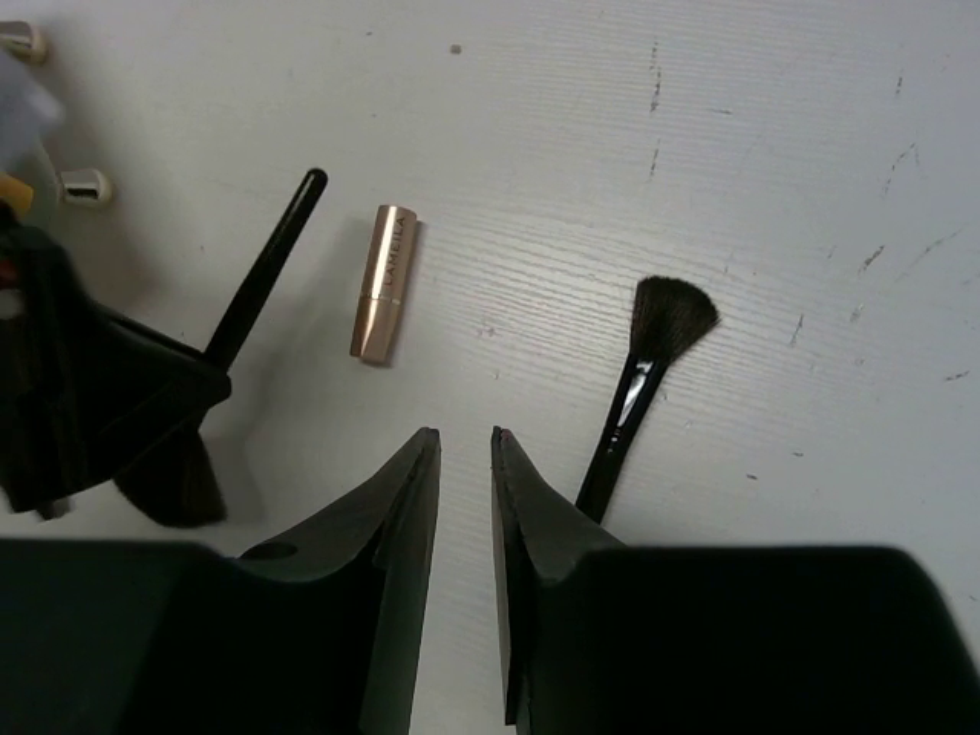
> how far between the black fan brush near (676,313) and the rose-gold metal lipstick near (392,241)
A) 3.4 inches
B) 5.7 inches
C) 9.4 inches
B
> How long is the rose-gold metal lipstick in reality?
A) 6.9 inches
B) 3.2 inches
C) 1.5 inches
B
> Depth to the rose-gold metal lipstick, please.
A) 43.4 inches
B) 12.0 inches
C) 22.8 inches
B
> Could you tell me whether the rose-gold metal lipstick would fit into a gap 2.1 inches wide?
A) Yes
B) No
A
